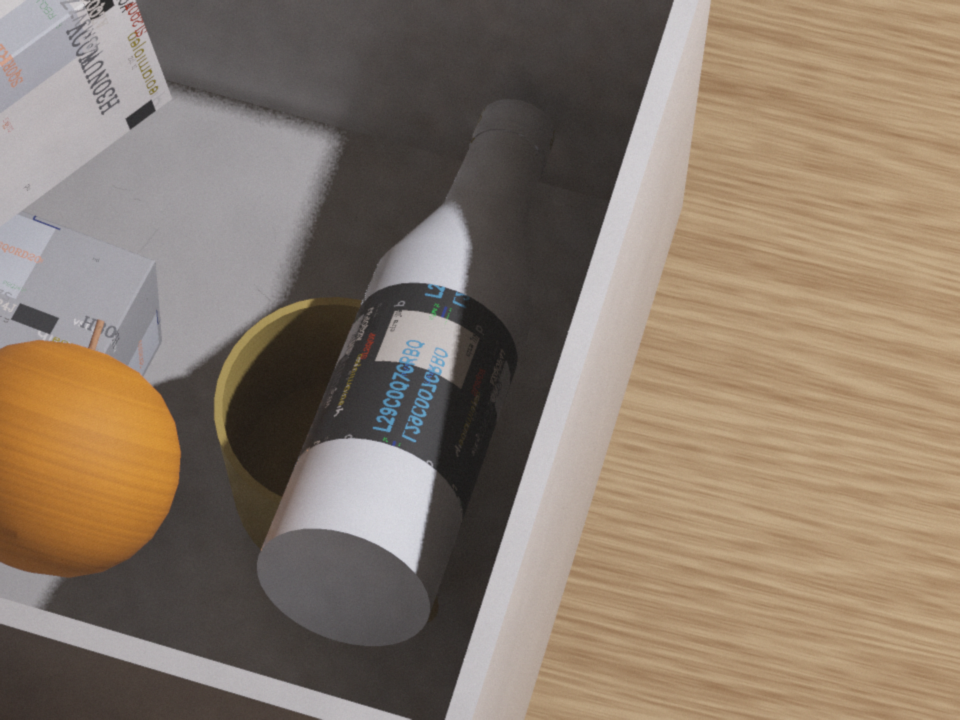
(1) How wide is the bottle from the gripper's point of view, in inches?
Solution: 2.3 in
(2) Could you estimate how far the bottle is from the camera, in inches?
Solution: 38.7 in
